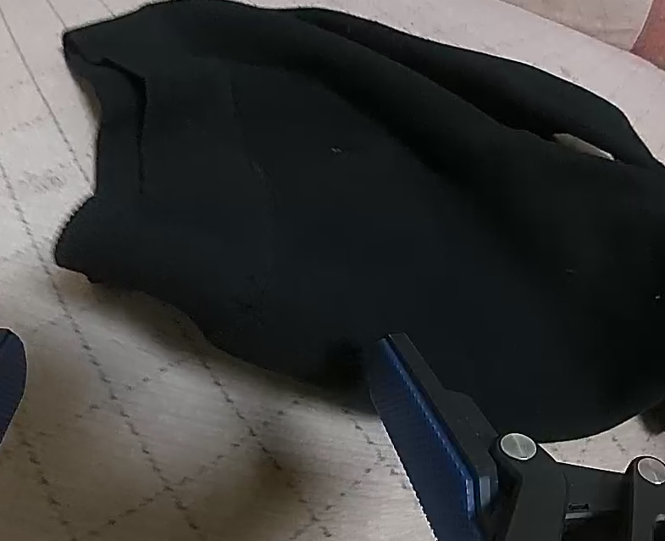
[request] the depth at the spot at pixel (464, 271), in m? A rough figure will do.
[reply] It's roughly 0.20 m from the lens.
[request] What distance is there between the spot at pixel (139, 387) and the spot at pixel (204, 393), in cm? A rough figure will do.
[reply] Just about 2 cm.
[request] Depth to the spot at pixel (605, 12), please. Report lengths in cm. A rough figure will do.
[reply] It's roughly 51 cm from the lens.
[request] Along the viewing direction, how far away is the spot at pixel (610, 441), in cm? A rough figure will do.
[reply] Somewhere near 20 cm.
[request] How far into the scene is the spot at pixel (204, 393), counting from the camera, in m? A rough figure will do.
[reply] Estimated at 0.16 m.
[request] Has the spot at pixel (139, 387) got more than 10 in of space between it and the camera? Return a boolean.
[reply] false
